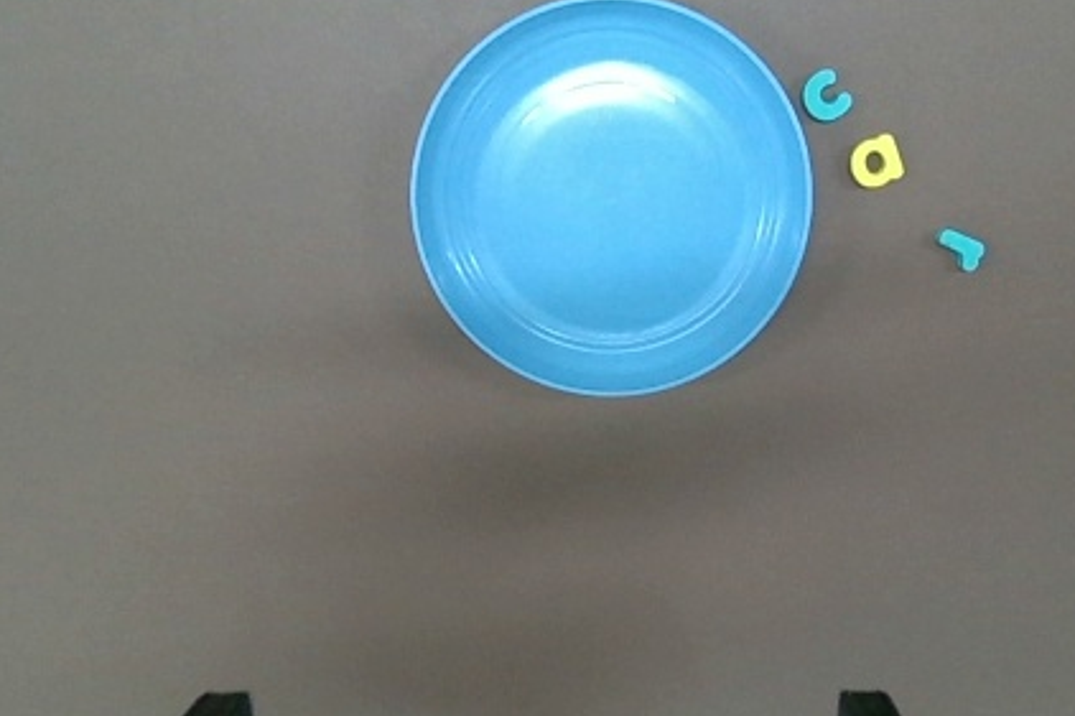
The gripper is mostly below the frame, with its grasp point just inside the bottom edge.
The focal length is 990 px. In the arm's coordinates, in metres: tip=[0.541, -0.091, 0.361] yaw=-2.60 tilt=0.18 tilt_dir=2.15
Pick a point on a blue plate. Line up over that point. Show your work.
Blue plate: at (612, 177)
Where the gripper would land: (585, 273)
Offset right in the image: about 0.015 m
Offset up in the image: about 0.050 m
Image right, in the arm's axes = (cos(yaw), sin(yaw)) = (cos(-2.60), sin(-2.60)) = (-0.857, -0.516)
Image up, in the arm's axes = (-sin(yaw), cos(yaw)) = (0.516, -0.857)
Move = offset right * image right + offset up * image up = 0.015 * (-0.857, -0.516) + 0.050 * (0.516, -0.857) = (0.013, -0.051) m
Target = tip + move = (0.541, -0.091) + (0.013, -0.051) = (0.554, -0.142) m
Distance to move = sqrt(0.013^2 + (-0.051)^2) = 0.053 m
Lined up already (within 0.02 m)? 0.053 >= 0.02, so no
